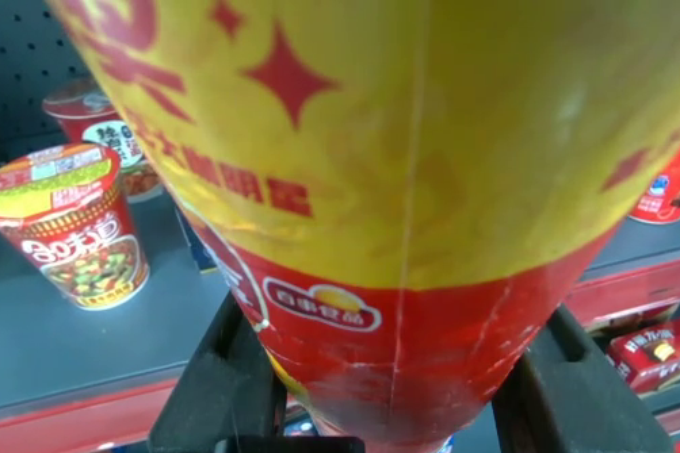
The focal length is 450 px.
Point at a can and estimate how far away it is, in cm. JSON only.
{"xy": [49, 200], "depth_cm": 28.2}
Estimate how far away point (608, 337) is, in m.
0.752
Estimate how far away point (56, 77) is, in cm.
42.3
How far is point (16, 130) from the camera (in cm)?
44.6
